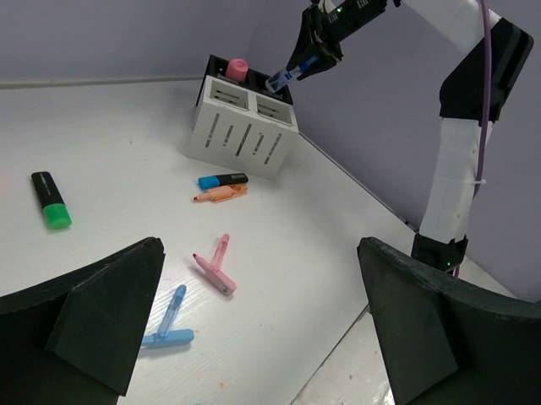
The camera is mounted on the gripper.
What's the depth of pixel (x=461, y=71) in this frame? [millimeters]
458 millimeters
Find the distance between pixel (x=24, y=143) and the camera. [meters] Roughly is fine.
0.51 meters
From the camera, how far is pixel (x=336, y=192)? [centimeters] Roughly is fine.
78 centimeters
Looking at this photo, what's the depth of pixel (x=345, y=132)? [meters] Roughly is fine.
0.89 meters
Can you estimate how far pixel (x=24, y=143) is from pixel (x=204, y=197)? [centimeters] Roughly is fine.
29 centimeters
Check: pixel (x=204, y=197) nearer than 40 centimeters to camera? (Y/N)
N
